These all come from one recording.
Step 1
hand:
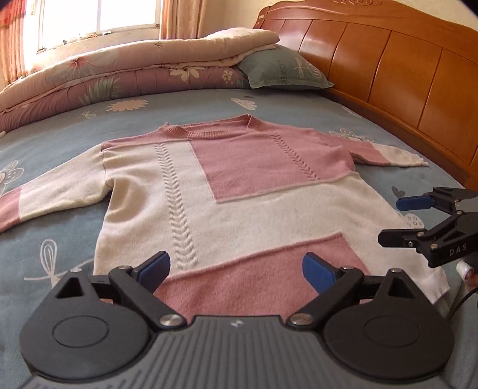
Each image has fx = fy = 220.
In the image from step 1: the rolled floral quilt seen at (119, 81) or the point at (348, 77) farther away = The point at (348, 77)
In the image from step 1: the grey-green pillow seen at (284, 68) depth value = 31.7 inches
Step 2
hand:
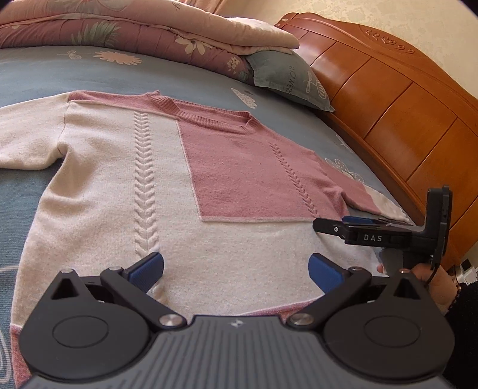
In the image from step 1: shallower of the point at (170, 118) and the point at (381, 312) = The point at (381, 312)
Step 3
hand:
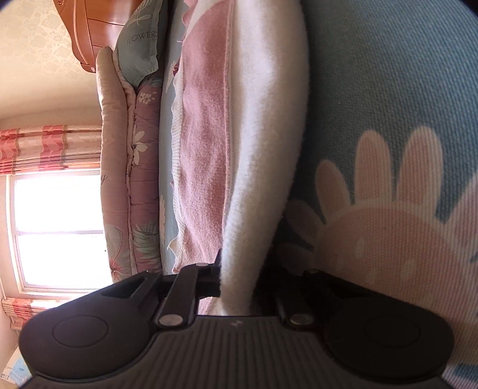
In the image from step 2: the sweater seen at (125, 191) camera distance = 7.4 inches
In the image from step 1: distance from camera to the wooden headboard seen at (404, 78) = 23.1 inches
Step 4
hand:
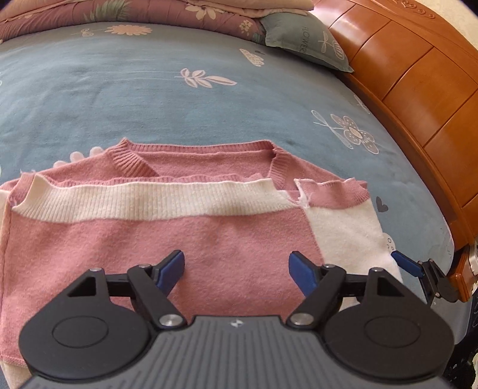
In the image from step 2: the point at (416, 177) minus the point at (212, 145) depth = 12.4 inches
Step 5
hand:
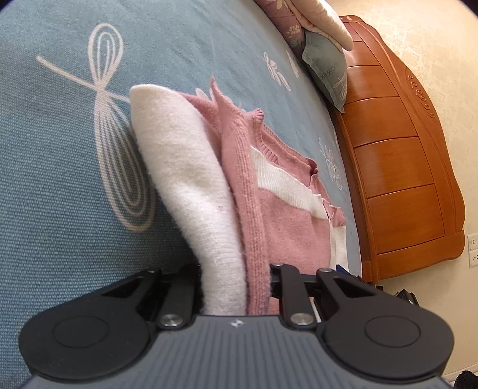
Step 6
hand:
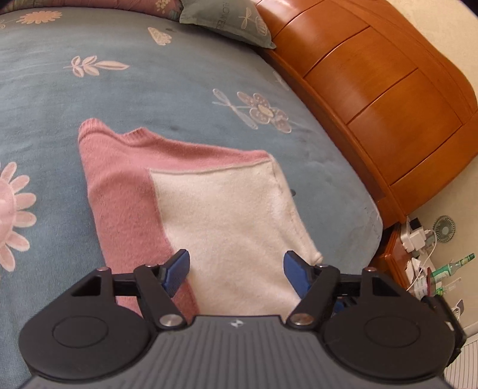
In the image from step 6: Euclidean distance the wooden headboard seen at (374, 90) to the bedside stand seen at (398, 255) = 21.1 inches
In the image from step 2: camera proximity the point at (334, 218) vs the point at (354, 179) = The point at (334, 218)
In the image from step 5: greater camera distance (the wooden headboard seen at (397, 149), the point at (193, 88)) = The wooden headboard seen at (397, 149)
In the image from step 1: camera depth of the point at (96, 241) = 8.8 inches
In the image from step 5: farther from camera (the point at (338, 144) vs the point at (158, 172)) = The point at (338, 144)
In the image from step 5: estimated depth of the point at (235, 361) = 1.8 inches
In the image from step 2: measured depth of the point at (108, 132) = 9.2 inches
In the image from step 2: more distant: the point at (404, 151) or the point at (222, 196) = The point at (404, 151)
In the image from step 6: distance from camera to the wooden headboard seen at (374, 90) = 22.9 inches
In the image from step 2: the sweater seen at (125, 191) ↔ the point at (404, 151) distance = 35.8 inches
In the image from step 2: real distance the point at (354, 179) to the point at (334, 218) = 12.3 inches
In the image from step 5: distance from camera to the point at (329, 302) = 2.9 inches
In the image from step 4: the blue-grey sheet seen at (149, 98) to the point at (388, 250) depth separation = 1.6 inches
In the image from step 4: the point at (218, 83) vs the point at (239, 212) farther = The point at (218, 83)
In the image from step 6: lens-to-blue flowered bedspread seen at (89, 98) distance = 9.4 inches
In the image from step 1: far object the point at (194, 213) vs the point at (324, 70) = The point at (324, 70)
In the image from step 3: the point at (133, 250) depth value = 32.0 inches
